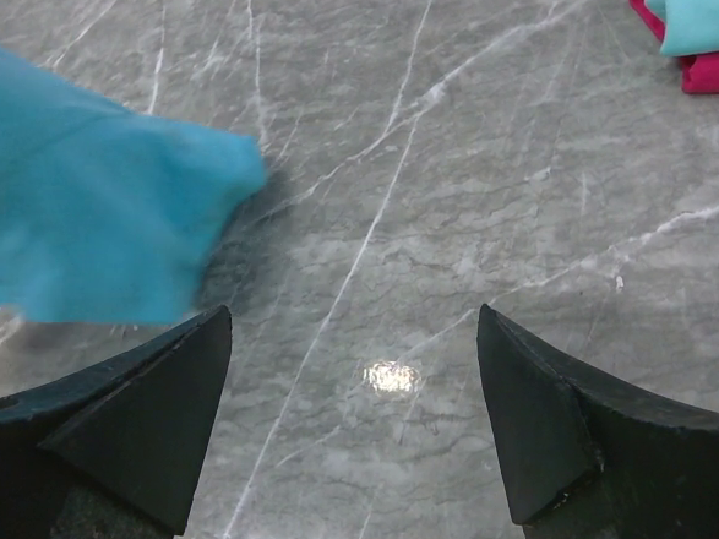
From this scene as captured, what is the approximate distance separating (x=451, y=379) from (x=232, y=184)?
7.41 inches

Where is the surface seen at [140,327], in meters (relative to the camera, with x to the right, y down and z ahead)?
(-0.162, 0.043, 0.359)

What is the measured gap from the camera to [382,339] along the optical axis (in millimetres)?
299

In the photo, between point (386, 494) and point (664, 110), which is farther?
point (664, 110)

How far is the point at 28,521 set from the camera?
0.220ft

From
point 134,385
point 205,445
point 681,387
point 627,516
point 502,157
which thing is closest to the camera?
point 627,516

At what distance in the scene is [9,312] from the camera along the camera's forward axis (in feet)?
1.328

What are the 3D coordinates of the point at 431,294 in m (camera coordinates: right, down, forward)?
(0.045, 0.016, 0.300)

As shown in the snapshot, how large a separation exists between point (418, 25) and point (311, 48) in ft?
0.304

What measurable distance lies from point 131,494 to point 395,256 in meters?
0.241

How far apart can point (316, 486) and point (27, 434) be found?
0.792 feet

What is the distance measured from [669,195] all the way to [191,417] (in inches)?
11.22

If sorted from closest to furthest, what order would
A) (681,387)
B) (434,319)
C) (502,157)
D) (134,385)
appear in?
(134,385), (681,387), (434,319), (502,157)

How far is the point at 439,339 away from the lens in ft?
0.947

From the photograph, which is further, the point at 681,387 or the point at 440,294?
the point at 440,294

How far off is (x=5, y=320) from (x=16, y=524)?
420mm

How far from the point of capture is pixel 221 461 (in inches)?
11.96

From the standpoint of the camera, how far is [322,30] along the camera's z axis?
41.2 cm

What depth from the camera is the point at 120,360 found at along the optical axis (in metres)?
0.101

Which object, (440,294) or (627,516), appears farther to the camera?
(440,294)

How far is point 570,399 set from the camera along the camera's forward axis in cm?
8.0

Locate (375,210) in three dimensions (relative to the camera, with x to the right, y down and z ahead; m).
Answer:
(0.011, -0.041, 0.334)

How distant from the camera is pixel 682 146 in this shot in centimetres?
28.4
